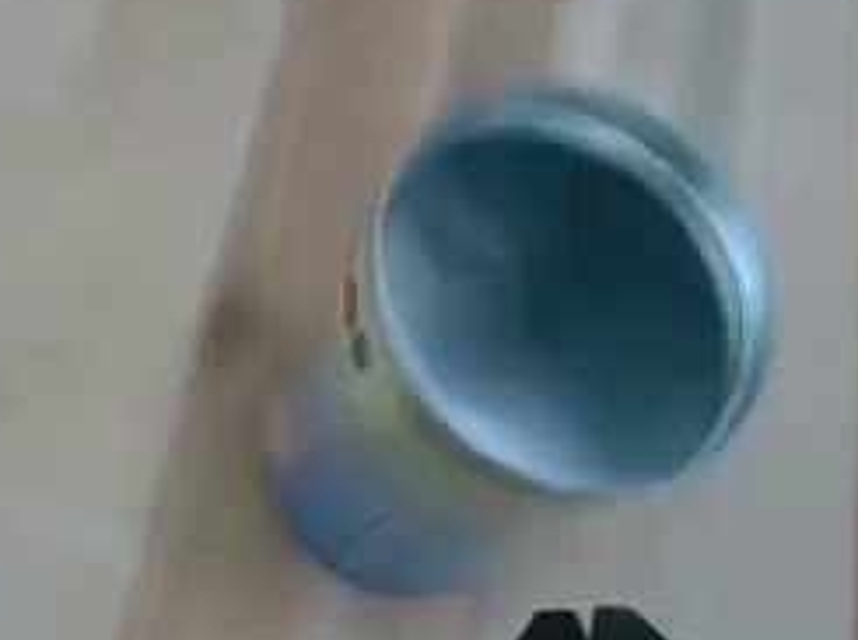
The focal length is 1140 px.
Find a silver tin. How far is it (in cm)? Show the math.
Pixel: (537, 372)
Edge pixels: (353, 269), (707, 453)
Apparent span = √((707 − 353)² + (453 − 269)²) = 399 px
Real span ≈ 5.8 cm
Depth = focal length × real span ÷ apparent span = 1140 × 5.8 ÷ 399 = 16.6 cm
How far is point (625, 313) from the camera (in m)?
0.173
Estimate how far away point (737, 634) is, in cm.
27.0
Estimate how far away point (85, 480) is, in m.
0.235
